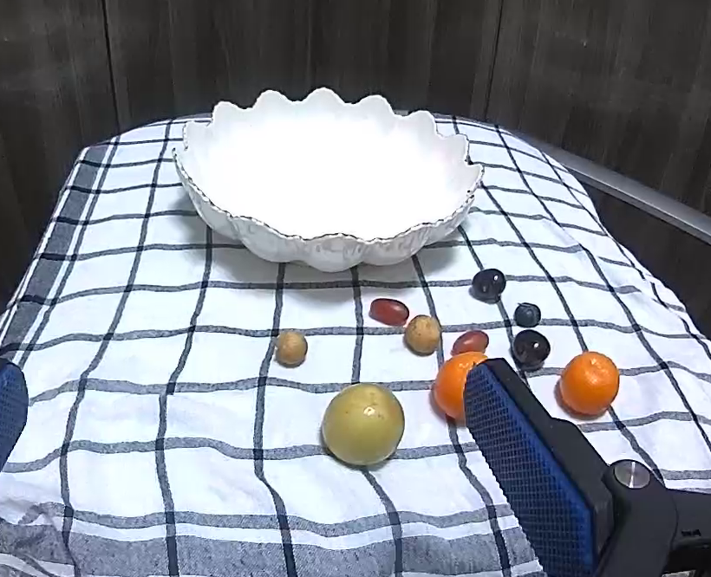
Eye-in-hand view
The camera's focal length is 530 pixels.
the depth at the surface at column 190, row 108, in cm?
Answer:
Looks like 80 cm.
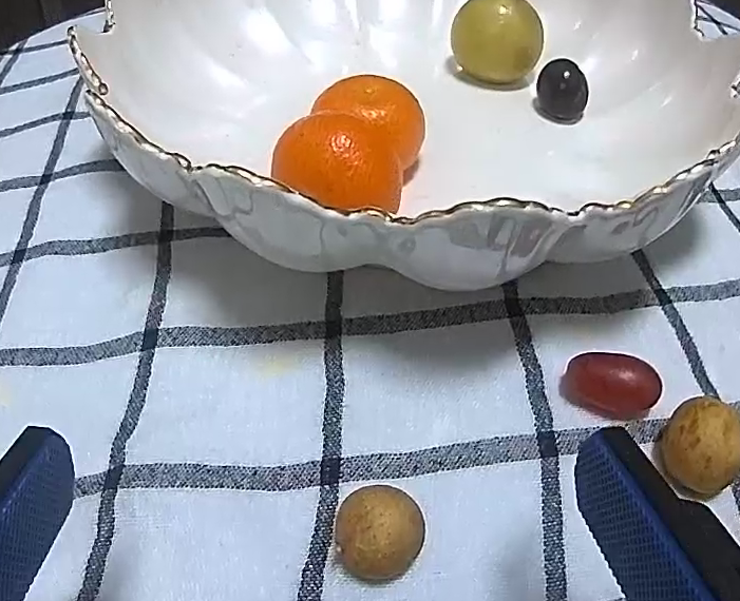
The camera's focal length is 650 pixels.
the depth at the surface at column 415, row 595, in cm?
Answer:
Looks like 15 cm.
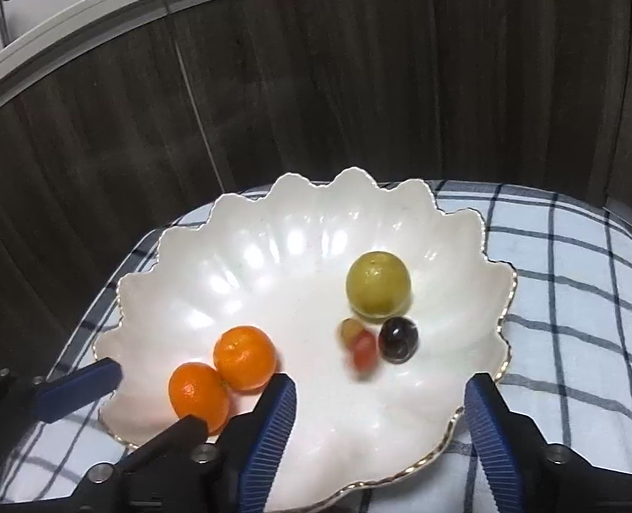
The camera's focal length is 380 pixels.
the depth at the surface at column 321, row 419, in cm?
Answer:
Looks like 22 cm.
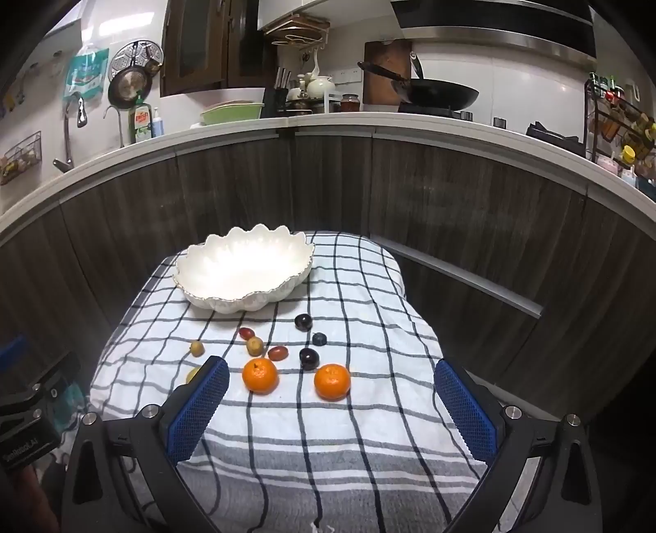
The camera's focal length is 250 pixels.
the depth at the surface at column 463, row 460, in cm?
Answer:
Looks like 19 cm.
